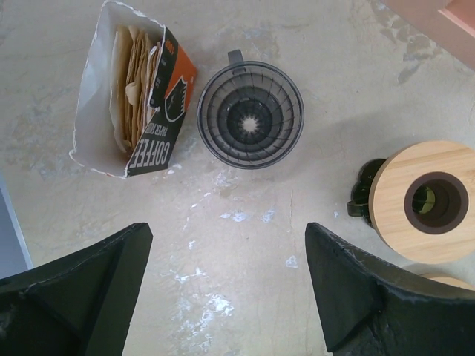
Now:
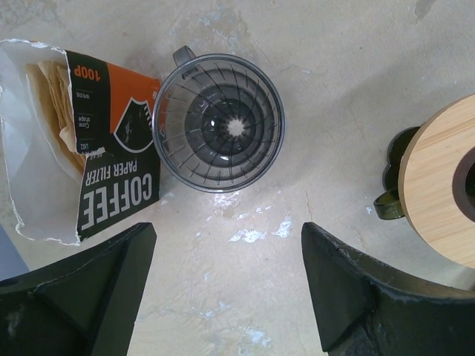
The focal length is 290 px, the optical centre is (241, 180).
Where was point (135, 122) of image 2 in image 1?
[176, 96]
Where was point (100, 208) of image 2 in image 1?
[141, 156]
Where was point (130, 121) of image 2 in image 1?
[175, 94]
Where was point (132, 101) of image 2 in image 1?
[181, 79]
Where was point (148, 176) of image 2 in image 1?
[168, 144]
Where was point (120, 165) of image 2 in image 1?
[160, 126]
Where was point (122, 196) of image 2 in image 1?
[153, 153]
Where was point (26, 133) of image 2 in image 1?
[98, 78]
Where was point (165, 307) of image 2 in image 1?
hidden
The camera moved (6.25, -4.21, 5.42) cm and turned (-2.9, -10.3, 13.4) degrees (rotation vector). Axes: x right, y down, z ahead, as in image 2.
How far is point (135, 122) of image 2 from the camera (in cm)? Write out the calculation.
Same point in image 1: (176, 96)
Lens distortion: small
Corrected for the turn = (176, 96) rotated by (2.9, 10.3, -13.4) degrees = (209, 94)
Shift in x = 209 − 135 = 74 px
Pixels from centre = 209 − 241 = -32 px
Depth = (focal length × move right − pixels from centre × move ahead) ÷ shift = (290 × 6.25 − (-32) × 5.42) ÷ 74 = (1812.5 − (-173.44)) ÷ 74 = 1985.94 ÷ 74 = 26.8 cm
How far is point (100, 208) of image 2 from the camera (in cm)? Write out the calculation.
Same point in image 1: (141, 156)
Lens distortion: small
Corrected for the turn = (141, 156) rotated by (2.9, 10.3, -13.4) degrees = (191, 160)
Shift in x = 191 − 100 = 91 px
Pixels from centre = 191 − 241 = -50 px
Depth = (focal length × move right − pixels from centre × move ahead) ÷ shift = (290 × 6.25 − (-50) × 5.42) ÷ 91 = (1812.5 − (-271)) ÷ 91 = 2083.5 ÷ 91 = 22.9 cm
